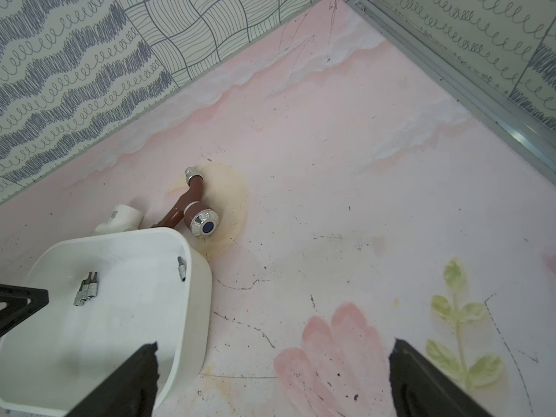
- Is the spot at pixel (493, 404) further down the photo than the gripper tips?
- Yes.
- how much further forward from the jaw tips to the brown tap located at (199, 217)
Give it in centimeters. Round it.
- 20 centimeters.
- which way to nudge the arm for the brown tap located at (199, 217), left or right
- Left.
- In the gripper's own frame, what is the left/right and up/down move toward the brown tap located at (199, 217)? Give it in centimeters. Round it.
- 9 centimeters left; 5 centimeters down.
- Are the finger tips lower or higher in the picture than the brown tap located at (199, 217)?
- Lower.
